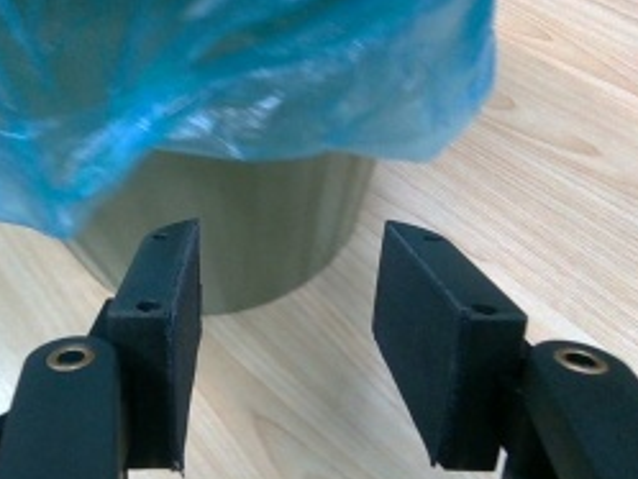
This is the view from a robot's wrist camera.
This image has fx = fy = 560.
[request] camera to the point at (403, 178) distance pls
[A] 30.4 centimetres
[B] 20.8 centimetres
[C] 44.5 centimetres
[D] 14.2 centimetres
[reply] A
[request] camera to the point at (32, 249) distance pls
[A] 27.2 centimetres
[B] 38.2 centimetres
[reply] A
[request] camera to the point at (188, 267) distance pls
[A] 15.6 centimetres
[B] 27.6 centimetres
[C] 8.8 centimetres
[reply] C
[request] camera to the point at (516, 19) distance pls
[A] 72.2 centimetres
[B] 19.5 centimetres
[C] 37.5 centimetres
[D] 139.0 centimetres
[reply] C
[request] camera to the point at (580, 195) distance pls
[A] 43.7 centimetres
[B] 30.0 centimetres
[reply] B
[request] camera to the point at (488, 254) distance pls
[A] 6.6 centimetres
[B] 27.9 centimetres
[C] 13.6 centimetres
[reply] B
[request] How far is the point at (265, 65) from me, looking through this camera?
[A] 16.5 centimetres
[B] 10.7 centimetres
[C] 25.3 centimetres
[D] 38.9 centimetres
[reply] B
